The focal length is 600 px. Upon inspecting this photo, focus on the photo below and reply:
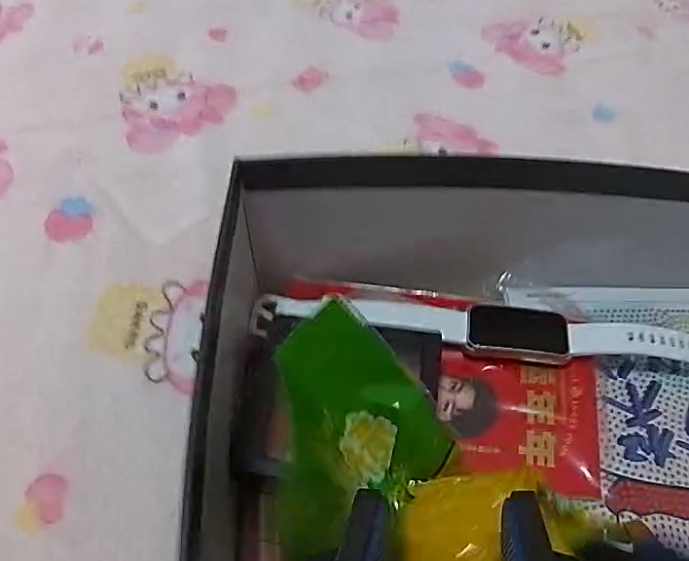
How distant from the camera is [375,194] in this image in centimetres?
23.8

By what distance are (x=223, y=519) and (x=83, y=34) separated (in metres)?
0.39

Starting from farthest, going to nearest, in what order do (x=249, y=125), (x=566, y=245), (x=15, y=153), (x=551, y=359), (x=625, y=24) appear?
1. (x=625, y=24)
2. (x=249, y=125)
3. (x=15, y=153)
4. (x=566, y=245)
5. (x=551, y=359)

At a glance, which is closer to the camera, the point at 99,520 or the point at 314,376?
the point at 314,376

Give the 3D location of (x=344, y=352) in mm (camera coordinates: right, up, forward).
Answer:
(0, -20, 170)

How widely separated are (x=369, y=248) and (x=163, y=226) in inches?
4.74

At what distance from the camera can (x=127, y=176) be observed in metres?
0.33

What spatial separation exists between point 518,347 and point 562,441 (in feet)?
0.14

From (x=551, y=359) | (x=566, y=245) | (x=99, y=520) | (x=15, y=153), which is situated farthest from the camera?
(x=15, y=153)

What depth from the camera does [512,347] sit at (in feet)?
0.76

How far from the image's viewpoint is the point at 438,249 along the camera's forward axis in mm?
259

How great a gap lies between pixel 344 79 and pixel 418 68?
62mm

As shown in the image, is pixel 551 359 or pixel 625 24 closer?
pixel 551 359

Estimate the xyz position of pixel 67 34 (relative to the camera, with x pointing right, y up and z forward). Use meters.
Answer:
(-0.217, 0.191, 0.398)

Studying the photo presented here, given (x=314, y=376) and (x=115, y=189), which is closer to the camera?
(x=314, y=376)

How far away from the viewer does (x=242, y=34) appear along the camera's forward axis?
1.422 feet

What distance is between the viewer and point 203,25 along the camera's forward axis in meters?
0.43

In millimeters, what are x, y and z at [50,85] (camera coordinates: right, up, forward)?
(-203, 136, 358)

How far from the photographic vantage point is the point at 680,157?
0.37 meters

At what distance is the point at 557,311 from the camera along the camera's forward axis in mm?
262

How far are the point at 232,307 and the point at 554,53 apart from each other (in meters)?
0.36

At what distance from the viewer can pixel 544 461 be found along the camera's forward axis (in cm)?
20.7

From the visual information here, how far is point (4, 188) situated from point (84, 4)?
22.0cm
